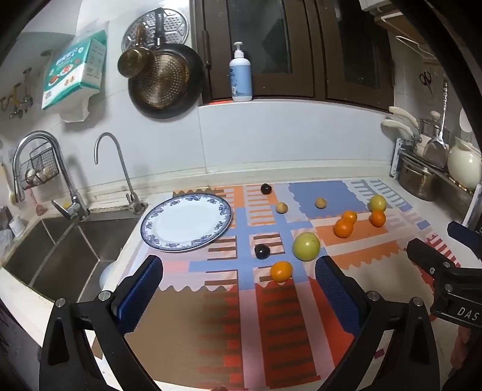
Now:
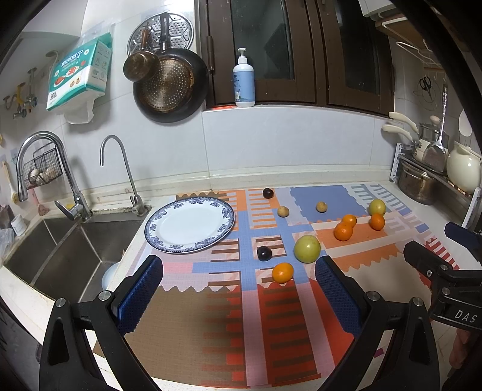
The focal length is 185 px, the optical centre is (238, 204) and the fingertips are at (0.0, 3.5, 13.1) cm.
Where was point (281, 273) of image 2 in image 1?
[279, 272]
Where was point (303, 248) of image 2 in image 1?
[302, 246]
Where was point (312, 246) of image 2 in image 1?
[311, 244]
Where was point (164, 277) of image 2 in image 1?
[163, 277]
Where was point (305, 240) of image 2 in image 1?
[304, 237]
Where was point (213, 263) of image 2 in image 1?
[210, 261]
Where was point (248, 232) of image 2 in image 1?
[245, 230]
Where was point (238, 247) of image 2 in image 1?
[235, 244]
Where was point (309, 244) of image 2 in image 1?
[308, 241]
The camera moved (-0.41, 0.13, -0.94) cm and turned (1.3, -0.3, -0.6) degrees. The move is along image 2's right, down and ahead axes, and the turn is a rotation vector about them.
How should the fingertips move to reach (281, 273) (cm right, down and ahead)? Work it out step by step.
Same point in image 1: (279, 272)
Lens distortion: small
Corrected for the turn = (279, 272) rotated by (-1.3, 0.3, 0.6) degrees = (280, 277)
Shift in y = 277 - 273 = 4 px, too small to triangulate
Depth by eye ≈ 26.2 cm
Right of the camera ≈ 6.5 cm
Down from the camera ≈ 10.6 cm
From the fingertips = (right, down, depth) - fingertips = (6.5, 10.6, 26.2) - (0.0, 3.5, 13.1) = (6.5, 7.1, 13.1) cm
Between the fingers? no
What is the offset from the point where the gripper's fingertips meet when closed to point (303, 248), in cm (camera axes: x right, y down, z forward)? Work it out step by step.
Same point in image 1: (302, 246)
Lens distortion: small
Corrected for the turn = (302, 246) rotated by (-1.3, 0.3, 0.6) degrees = (303, 251)
Shift in y = 251 - 248 = 3 px, too small to triangulate
Depth by eye ≈ 28.9 cm
Right of the camera ≈ 10.8 cm
Down from the camera ≈ 7.4 cm
From the fingertips = (right, down, depth) - fingertips = (10.8, 7.4, 28.9) - (0.0, 3.5, 13.1) = (10.8, 3.9, 15.8) cm
Between the fingers? no
